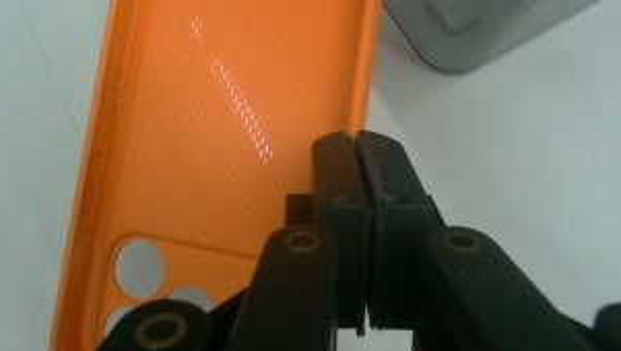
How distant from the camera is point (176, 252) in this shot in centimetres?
12.3

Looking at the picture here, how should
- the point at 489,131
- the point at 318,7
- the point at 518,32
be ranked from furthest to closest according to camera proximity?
the point at 489,131 > the point at 518,32 > the point at 318,7

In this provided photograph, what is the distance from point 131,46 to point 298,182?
6.2 centimetres

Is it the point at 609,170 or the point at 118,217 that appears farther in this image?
the point at 609,170

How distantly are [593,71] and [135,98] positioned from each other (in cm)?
20.4

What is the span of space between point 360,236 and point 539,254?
0.492ft

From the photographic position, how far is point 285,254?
0.225ft

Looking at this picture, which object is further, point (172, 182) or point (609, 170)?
point (609, 170)

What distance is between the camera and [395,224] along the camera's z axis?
0.076m

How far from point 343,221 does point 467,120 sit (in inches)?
5.85

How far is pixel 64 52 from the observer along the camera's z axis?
211 millimetres

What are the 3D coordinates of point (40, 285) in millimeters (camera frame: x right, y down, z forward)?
(-114, 46, 191)

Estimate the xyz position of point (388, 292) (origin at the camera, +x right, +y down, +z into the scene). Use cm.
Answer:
(1.3, 2.0, 7.8)

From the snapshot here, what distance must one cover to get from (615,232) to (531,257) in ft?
0.131

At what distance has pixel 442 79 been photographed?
0.208 metres

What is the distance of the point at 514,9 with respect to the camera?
0.150 metres

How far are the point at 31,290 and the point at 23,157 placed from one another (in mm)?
58

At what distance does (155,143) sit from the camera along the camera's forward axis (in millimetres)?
124

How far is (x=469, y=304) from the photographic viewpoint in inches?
2.28

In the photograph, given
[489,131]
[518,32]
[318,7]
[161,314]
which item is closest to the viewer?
[161,314]

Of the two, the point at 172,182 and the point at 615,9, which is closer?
the point at 172,182

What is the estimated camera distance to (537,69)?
0.209 metres

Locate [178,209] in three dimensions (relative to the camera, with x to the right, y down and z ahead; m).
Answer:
(-0.036, 0.009, 0.123)
